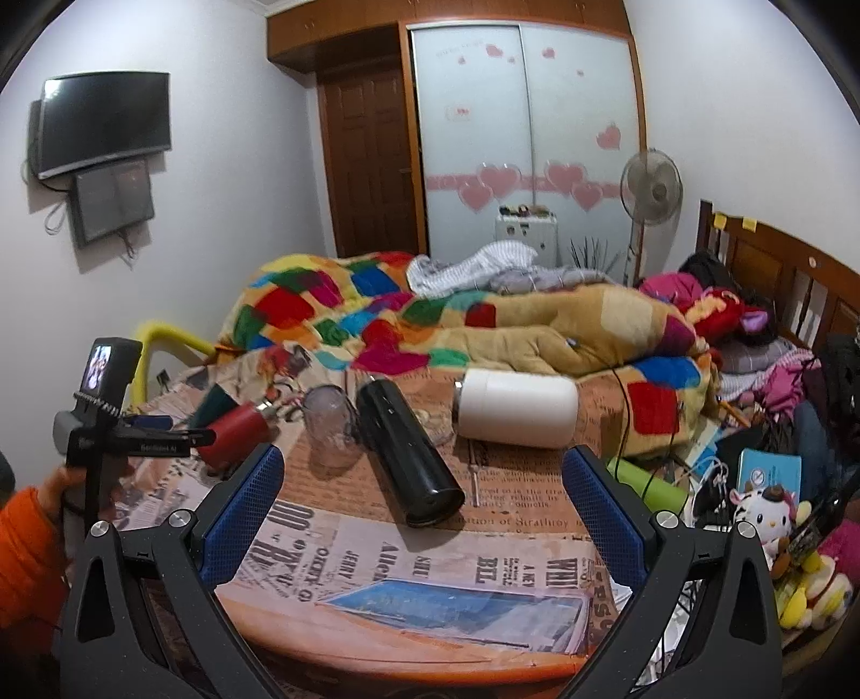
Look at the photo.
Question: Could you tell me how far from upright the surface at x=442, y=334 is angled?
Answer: 84°

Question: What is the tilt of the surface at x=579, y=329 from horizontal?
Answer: 58°

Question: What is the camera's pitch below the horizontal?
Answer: 32°

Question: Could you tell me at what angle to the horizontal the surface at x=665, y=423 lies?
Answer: 33°

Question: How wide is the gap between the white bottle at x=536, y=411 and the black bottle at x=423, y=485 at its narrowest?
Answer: 4 centimetres

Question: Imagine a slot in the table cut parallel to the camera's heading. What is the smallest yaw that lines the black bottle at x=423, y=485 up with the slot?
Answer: 23°

